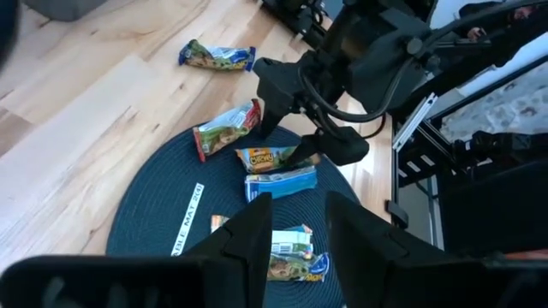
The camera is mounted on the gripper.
The z-distance from the camera to the white label strip seen at (199, 189) is 32 centimetres.
To reach the white label strip seen at (199, 189), the hand has to go left.
